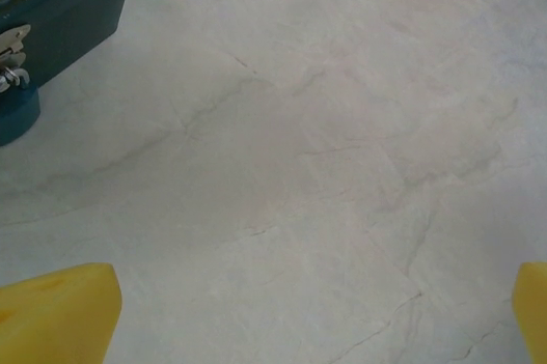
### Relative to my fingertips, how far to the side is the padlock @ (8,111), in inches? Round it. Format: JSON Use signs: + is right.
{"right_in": -5}

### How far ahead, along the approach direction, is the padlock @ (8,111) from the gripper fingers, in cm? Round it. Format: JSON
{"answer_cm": 9}

